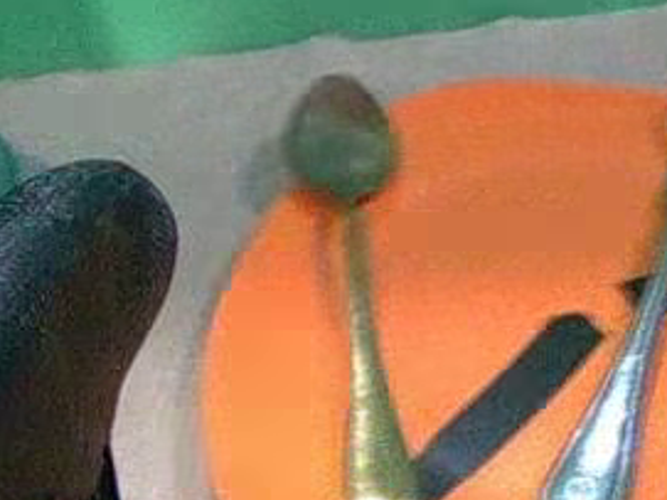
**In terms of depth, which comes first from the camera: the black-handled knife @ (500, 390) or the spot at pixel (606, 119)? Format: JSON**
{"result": "black-handled knife @ (500, 390)"}

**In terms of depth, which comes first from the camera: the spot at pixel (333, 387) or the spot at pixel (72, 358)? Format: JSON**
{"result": "spot at pixel (72, 358)"}

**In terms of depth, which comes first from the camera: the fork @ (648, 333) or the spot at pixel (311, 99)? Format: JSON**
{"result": "fork @ (648, 333)"}

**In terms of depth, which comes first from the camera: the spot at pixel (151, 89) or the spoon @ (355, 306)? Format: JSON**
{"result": "spoon @ (355, 306)"}

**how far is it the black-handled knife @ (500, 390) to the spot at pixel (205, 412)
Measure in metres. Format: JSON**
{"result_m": 0.078}

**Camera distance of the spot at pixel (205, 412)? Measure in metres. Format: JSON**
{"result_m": 0.275}

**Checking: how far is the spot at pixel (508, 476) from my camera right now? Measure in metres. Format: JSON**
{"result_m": 0.249}

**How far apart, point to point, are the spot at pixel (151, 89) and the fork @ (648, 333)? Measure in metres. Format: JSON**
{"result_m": 0.254}

